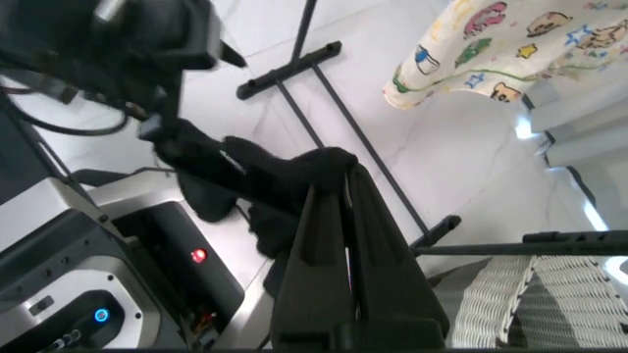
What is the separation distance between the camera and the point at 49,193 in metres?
0.410

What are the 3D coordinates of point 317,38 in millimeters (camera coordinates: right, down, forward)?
(21, -487, 1123)

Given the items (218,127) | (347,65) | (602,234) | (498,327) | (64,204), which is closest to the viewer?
(64,204)

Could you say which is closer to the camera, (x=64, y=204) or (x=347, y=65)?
(x=64, y=204)

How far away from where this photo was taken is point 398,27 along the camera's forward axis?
47.58 inches

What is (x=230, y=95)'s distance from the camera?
3.309 feet

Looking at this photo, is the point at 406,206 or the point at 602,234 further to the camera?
the point at 406,206

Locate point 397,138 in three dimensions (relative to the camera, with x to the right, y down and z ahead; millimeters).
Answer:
(300, -132, 1108)

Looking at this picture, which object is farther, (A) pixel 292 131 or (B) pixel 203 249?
(A) pixel 292 131

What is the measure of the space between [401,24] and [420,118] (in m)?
0.384

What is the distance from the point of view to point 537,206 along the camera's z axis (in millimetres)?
1173

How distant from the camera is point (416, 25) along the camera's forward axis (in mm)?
1230

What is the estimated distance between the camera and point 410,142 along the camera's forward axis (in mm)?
1115

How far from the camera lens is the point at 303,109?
1053 millimetres

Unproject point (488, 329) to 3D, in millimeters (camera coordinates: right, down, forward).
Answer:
(332, 288, 592)

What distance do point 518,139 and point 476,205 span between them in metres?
0.343

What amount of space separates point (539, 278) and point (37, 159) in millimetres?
1022

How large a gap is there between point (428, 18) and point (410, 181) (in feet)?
2.220

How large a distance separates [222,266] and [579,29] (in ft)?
2.263

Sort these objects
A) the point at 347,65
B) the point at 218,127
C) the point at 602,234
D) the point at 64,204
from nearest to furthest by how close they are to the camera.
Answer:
the point at 64,204
the point at 602,234
the point at 218,127
the point at 347,65

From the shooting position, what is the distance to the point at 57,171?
16.91 inches

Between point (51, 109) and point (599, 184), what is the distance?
6.032ft

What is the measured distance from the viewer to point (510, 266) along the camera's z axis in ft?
2.128
